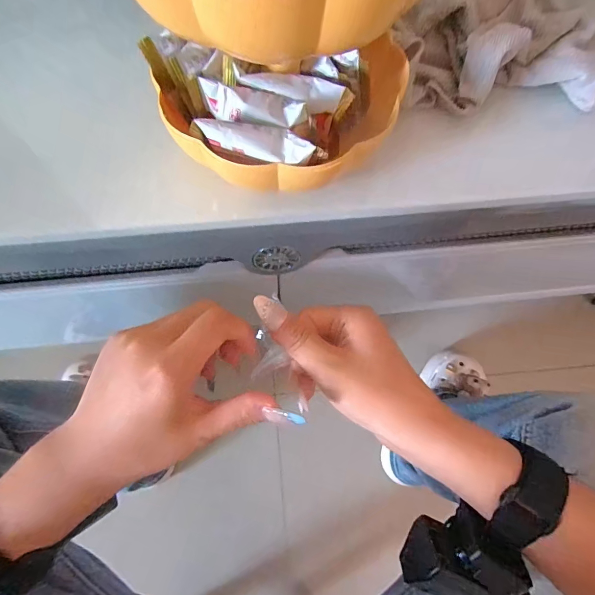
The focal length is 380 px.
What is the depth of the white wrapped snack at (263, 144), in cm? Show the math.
Opposite edges: (198, 128), (316, 148)
True span: about 7.6 cm
Apparent span = sqrt((316 - 198)^2 + (148 - 128)^2) = 120 px
Depth = focal length * true span / apparent span = 380 * 7.6 / 120 = 24.1 cm
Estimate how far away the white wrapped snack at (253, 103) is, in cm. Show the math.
Opposite edges: (202, 95), (307, 119)
True span: about 7.2 cm
Apparent span = sqrt((307 - 202)^2 + (119 - 95)^2) = 108 px
Depth = focal length * true span / apparent span = 380 * 7.2 / 108 = 25.3 cm
